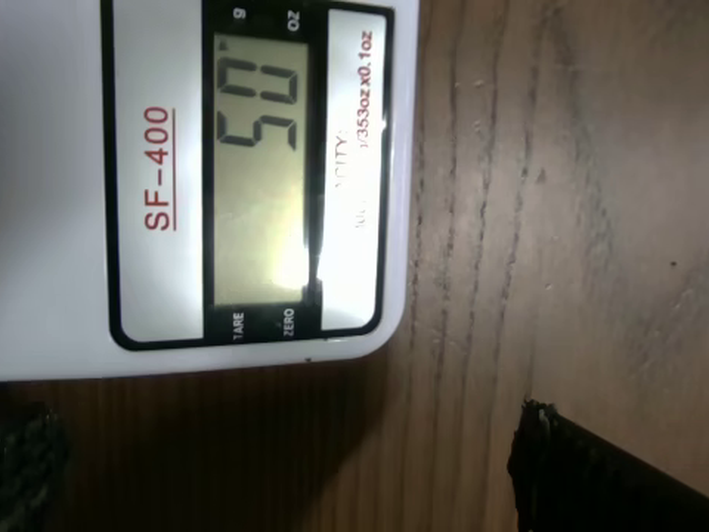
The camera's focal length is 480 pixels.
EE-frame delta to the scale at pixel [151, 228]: Left by 26 millimeters, then up by 39 millimeters, then forward by 13 millimeters.
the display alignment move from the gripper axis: Left by 6 millimeters, then up by 50 millimeters.
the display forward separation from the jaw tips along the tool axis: 23 millimeters.
